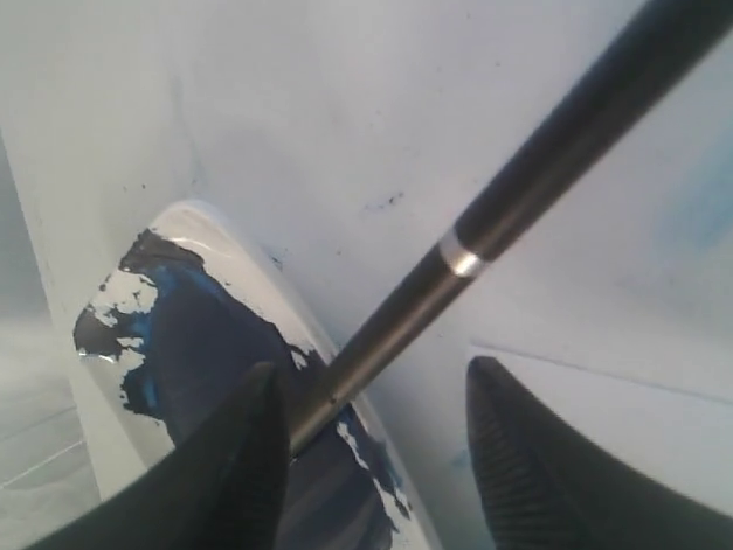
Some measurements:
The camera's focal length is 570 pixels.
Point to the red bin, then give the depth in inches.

I can't tell, because I don't see any red bin.

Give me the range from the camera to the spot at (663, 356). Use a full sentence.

The distance between the camera and the spot at (663, 356) comes out to 4.9 in.

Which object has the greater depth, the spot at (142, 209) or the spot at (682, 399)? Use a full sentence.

Of the pair the spot at (142, 209) and the spot at (682, 399), the one farther out is the spot at (142, 209).

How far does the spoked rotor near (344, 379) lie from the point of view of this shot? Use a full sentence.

No spoked rotor in view, so I can't say.

